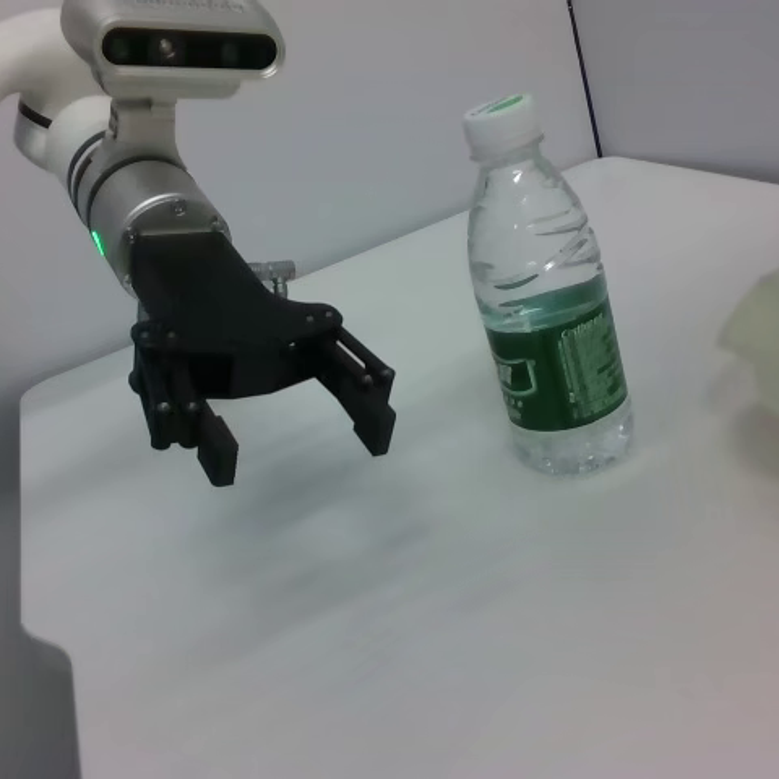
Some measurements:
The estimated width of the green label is 5.6 cm.
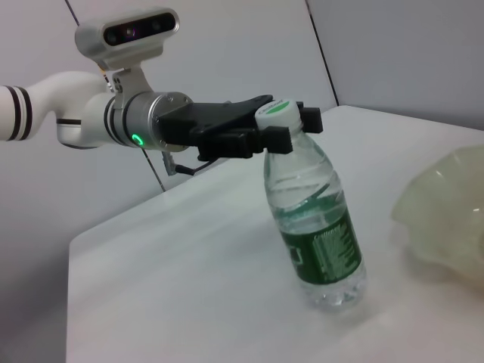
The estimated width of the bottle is 6.0 cm.
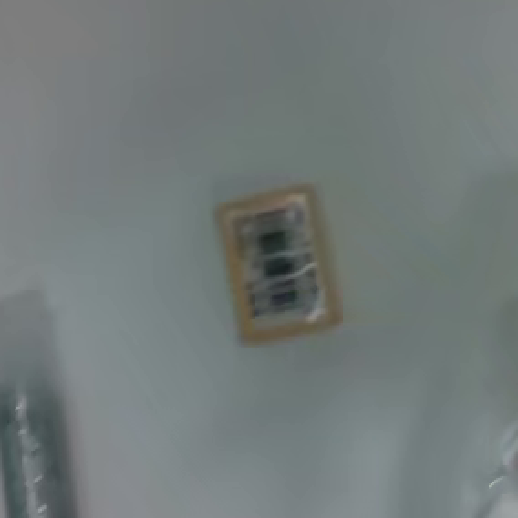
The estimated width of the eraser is 2.3 cm.
